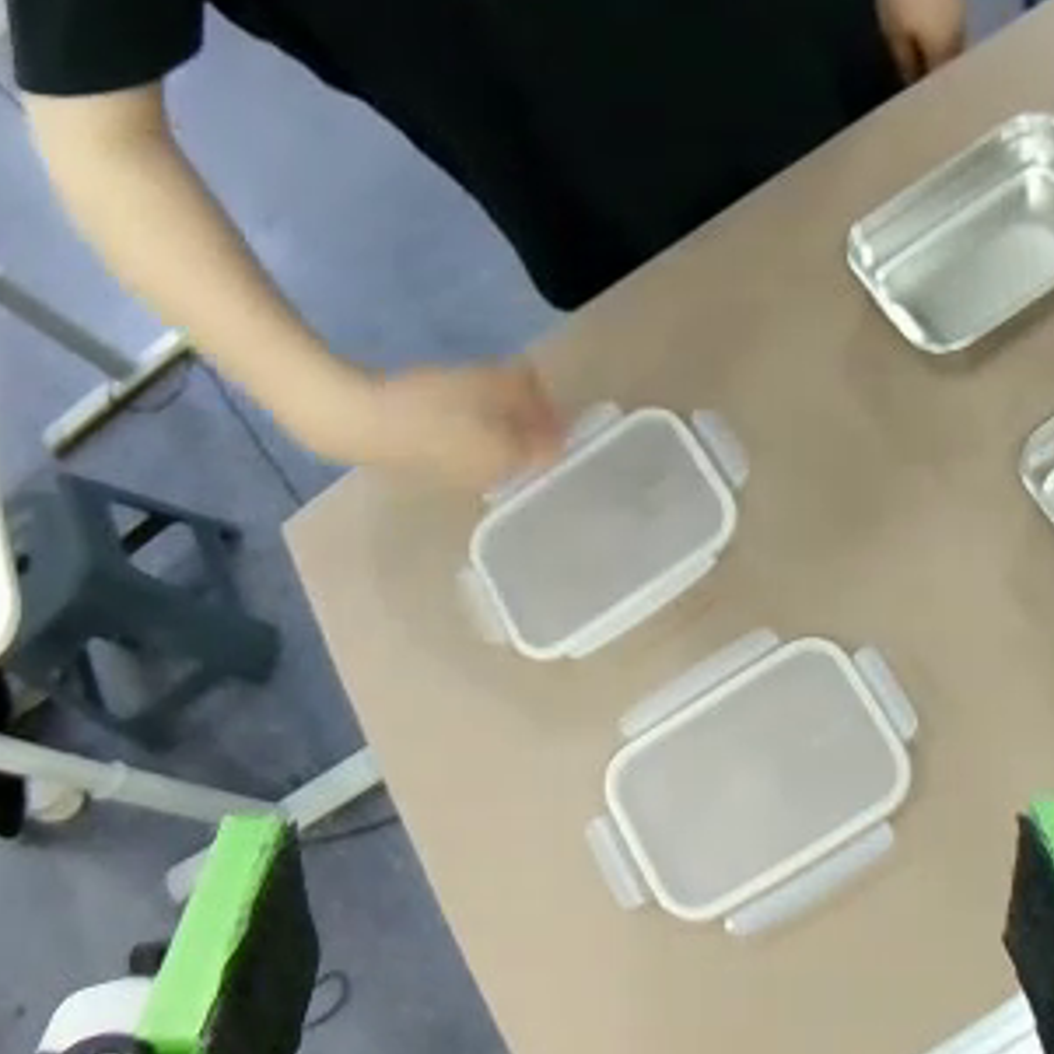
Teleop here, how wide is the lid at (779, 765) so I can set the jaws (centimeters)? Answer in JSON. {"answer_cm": 13.9}
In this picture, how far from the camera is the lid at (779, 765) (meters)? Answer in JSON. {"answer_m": 0.810}
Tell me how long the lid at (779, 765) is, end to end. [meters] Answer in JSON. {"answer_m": 0.206}
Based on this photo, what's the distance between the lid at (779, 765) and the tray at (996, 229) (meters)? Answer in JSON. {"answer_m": 0.414}
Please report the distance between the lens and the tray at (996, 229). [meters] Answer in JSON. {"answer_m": 0.896}
